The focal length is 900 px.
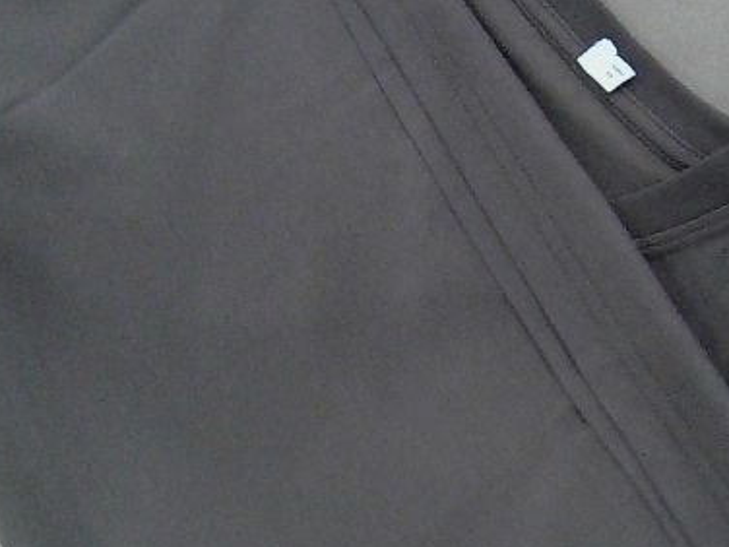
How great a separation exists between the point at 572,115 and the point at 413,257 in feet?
0.257

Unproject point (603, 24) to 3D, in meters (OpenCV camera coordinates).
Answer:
(0.086, -0.089, 0.316)

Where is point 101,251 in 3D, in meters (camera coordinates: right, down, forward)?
(-0.112, -0.009, 0.399)

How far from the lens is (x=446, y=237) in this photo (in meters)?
0.334

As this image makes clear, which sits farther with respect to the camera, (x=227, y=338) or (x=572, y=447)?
(x=227, y=338)

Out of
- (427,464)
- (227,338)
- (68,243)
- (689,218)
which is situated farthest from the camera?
(68,243)

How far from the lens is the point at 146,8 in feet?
1.323

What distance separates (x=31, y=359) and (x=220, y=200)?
118 mm

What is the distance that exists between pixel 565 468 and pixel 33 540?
0.235 meters

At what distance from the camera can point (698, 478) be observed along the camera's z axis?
27.8 cm

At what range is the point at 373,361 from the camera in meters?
0.343

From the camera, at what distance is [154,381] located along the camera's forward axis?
38.6cm

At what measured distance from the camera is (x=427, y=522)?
0.323m

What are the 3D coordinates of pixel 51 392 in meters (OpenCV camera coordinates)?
(-0.138, 0.053, 0.411)

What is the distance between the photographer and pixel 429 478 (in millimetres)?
326

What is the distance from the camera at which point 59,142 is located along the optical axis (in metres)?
0.406

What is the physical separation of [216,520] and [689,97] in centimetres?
24.1

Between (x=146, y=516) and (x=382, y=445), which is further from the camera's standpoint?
(x=146, y=516)

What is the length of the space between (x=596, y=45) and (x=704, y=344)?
4.44 inches

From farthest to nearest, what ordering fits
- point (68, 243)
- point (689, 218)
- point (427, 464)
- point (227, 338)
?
point (68, 243), point (227, 338), point (427, 464), point (689, 218)

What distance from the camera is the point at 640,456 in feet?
0.946

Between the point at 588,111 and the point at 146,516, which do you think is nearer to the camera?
the point at 588,111

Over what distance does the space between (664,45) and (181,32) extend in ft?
0.668
